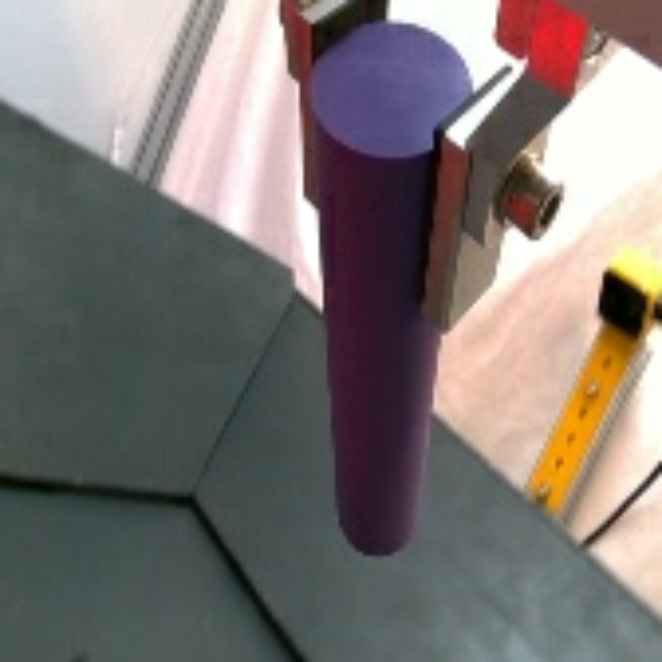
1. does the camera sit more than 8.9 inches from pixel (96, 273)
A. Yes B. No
A
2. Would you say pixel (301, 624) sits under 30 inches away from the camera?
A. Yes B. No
A
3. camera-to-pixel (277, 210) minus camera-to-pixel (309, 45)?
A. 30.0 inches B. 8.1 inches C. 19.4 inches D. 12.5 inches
A
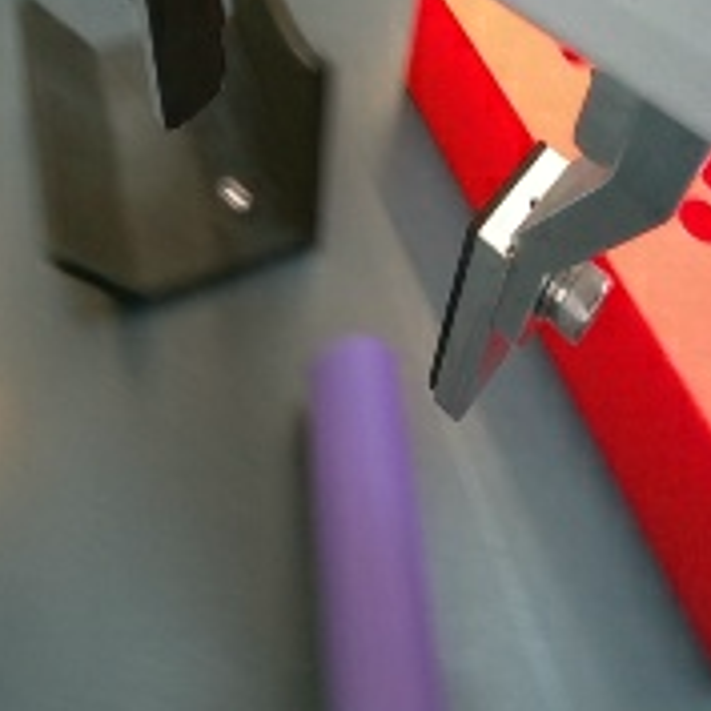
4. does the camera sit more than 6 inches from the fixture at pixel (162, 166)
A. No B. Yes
B
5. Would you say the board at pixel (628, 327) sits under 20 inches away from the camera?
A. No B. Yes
B
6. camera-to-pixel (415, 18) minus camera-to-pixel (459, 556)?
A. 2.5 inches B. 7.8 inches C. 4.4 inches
A
